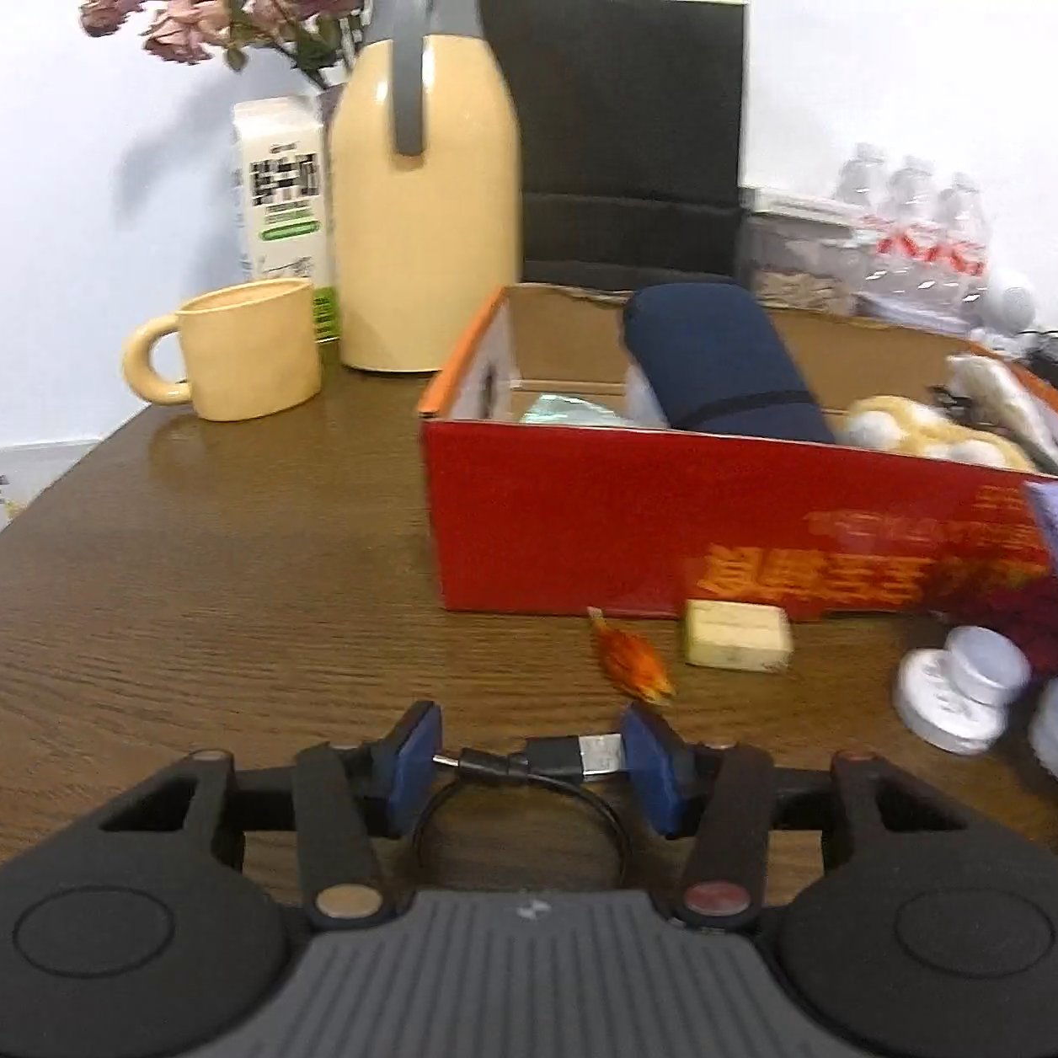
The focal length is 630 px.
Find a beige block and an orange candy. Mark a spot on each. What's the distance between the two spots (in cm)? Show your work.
Beige block: at (738, 637), depth ≈ 18.6 cm
Orange candy: at (633, 662), depth ≈ 17.9 cm
Difference in the image plane ≈ 3.5 cm
Depth difference = 18.6 - 17.9 = 0.7 cm
Total distance = √(difference in the image plane² + depth difference²) = √(3.5² + 0.7²) = 3.6 cm
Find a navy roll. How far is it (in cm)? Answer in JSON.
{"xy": [717, 363], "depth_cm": 22.5}
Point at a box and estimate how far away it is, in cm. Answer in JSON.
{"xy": [624, 523], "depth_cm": 18.5}
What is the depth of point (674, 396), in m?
0.23
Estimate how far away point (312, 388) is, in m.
0.39
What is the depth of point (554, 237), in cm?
49.2
